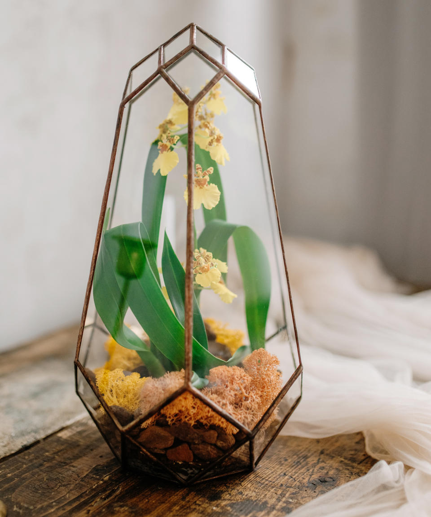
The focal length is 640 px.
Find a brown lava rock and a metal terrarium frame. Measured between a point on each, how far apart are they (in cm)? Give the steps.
Brown lava rock: at (156, 438), depth ~ 43.4 cm
Metal terrarium frame: at (189, 268), depth ~ 41.5 cm
Difference in the image plane ~ 11.8 cm
Depth difference = 43.4 - 41.5 = 1.9 cm
Total distance = sqrt(difference in the image plane**2 + depth difference**2) = sqrt(11.8**2 + 1.9**2) = 12.0 cm
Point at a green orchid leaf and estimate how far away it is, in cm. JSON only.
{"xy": [146, 300], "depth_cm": 44.2}
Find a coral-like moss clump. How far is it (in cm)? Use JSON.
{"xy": [220, 391], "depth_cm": 43.5}
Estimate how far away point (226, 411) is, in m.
0.43
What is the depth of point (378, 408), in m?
0.53
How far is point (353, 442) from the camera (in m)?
0.54
